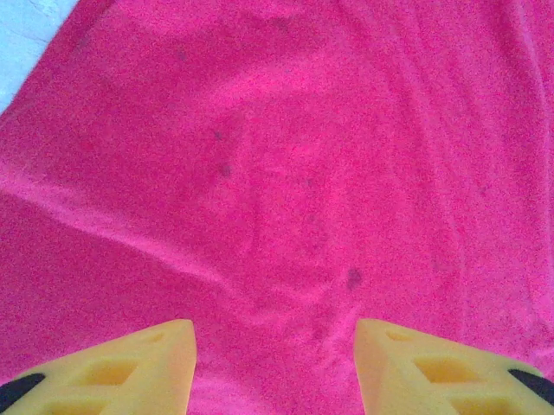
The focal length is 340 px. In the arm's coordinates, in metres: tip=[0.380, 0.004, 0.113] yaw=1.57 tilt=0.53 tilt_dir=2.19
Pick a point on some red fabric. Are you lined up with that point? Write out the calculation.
Red fabric: pixel (286, 173)
Going straight down, the gripper lands at: (196, 252)
Gap right in the picture ≈ 0.051 m
Gap up in the picture ≈ 0.039 m
Picture right, in the arm's axes = (cos(yaw), sin(yaw)) = (cos(1.57), sin(1.57)) = (0.001, 1.000)
Picture up, in the arm's axes = (-sin(yaw), cos(yaw)) = (-1.000, 0.001)
Move = gap right · picture right + gap up · picture up = 0.051 · (0.001, 1.000) + 0.039 · (-1.000, 0.001) = (-0.039, 0.051) m
Goal = tip + move = (0.380, 0.004) + (-0.039, 0.051) = (0.341, 0.055) m
Distance to move = √((-0.039)² + 0.051²) = 0.064 m
Lined up (within 0.02 m)? 0.064 ≥ 0.02, so no
